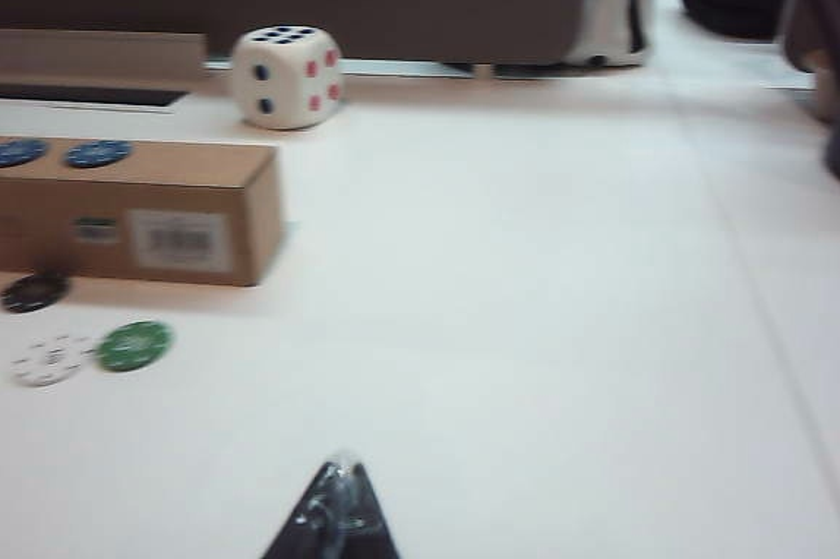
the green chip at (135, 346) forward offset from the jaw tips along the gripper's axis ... 20.2 centimeters
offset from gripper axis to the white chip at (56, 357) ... 17.9 centimeters left / 17.1 centimeters down
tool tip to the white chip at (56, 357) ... 31.3 centimeters
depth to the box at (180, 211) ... 39.1 centimeters
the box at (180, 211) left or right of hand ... left
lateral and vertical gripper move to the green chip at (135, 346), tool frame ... 14.0 centimeters left / 17.0 centimeters down
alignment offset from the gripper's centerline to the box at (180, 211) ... 12.8 centimeters left / 12.6 centimeters down
